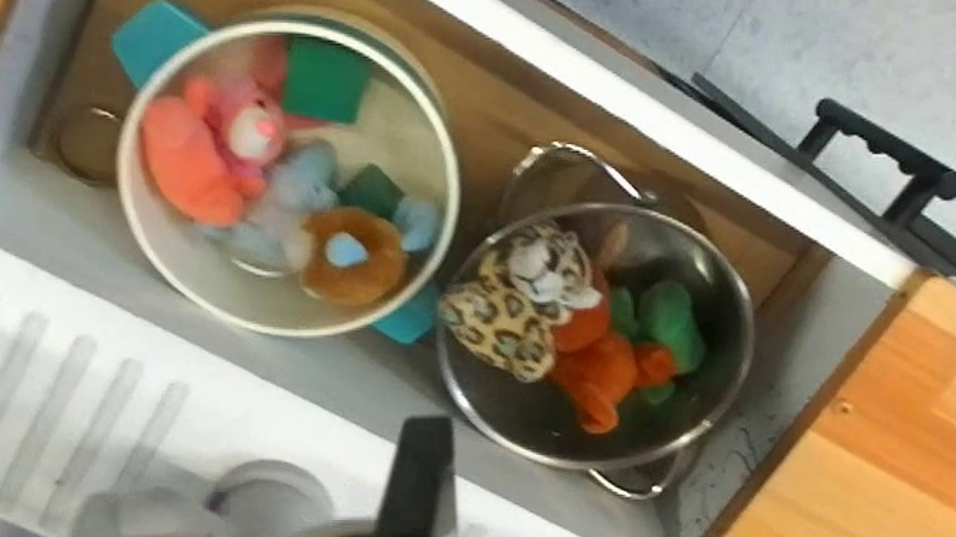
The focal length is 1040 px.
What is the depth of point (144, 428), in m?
0.389
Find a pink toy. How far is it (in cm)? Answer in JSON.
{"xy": [191, 153], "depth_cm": 38.3}
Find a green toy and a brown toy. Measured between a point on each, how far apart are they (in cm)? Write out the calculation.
Green toy: at (672, 318), depth ≈ 45.7 cm
Brown toy: at (351, 272), depth ≈ 39.9 cm
Offset across the image ≈ 13.0 cm
Depth offset = 45.7 − 39.9 = 5.8 cm
Total distance = √(offset across the image² + depth offset²) = √(13.0² + 5.8²) = 14.2 cm
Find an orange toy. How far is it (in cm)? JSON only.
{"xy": [598, 378], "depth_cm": 43.8}
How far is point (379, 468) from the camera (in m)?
0.403
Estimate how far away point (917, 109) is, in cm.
96.0
